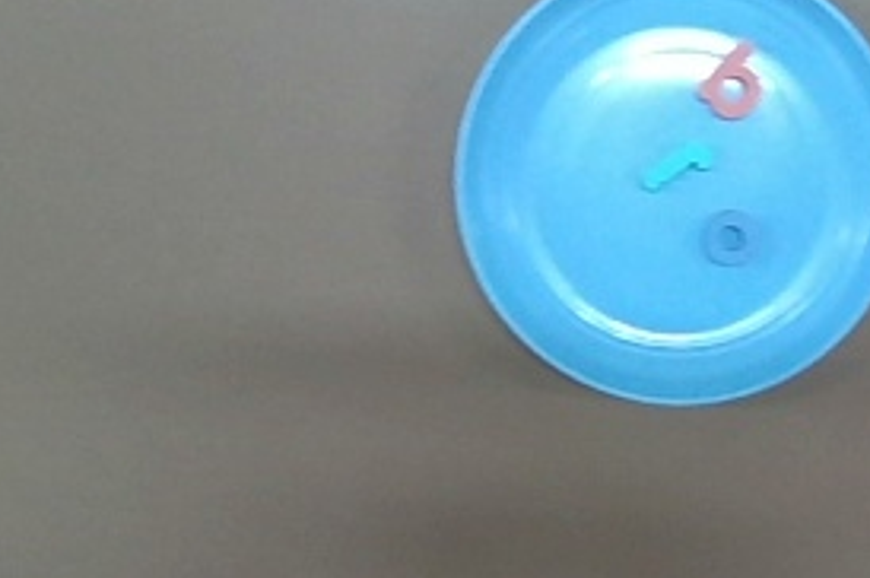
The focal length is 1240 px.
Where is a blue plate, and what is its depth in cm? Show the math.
Pixel: (684, 166)
Edges: (523, 339), (844, 17)
Apparent size = sqrt((844 - 523)**2 + (339 - 17)**2) = 455 px
True size ~ 19.8 cm
Depth = focal length * true size / apparent size = 1240 * 19.8 / 455 = 54.0 cm
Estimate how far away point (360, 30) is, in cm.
54.6
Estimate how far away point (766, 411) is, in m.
0.581
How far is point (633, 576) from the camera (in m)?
0.595
